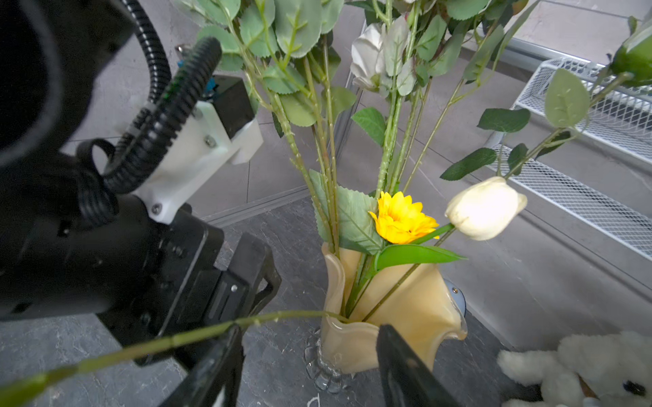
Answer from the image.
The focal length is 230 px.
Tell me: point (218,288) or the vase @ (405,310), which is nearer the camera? point (218,288)
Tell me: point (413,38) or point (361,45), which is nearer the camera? point (413,38)
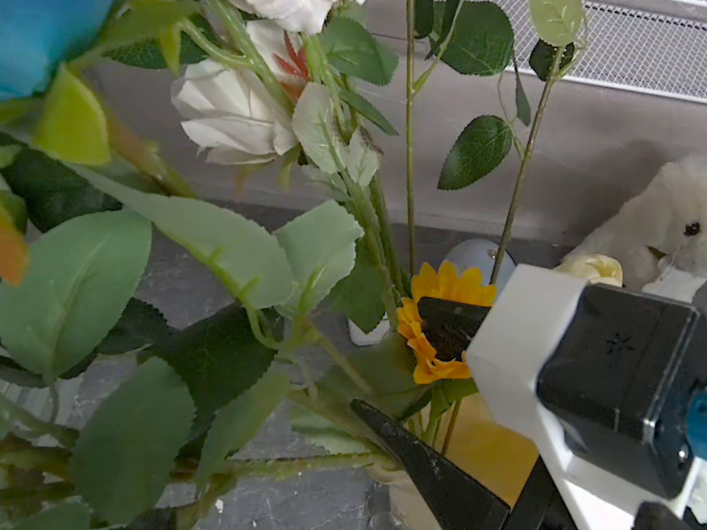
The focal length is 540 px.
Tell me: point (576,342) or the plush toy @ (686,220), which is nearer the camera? point (576,342)
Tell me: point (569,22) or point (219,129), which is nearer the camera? point (219,129)
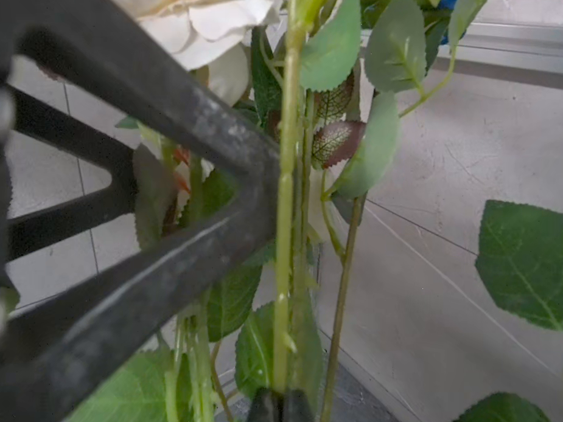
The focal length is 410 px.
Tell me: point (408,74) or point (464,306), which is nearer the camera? point (408,74)
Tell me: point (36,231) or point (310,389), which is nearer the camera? point (36,231)
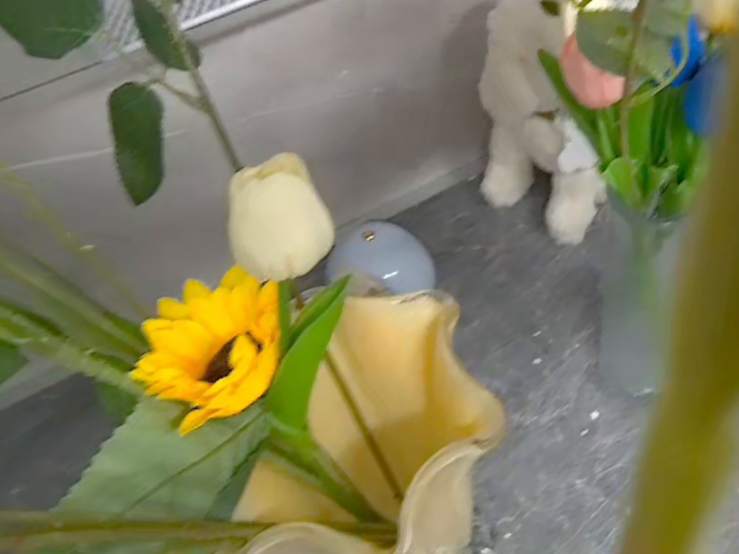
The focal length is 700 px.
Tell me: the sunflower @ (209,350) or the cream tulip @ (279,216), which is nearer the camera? the cream tulip
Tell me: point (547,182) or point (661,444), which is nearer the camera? point (661,444)
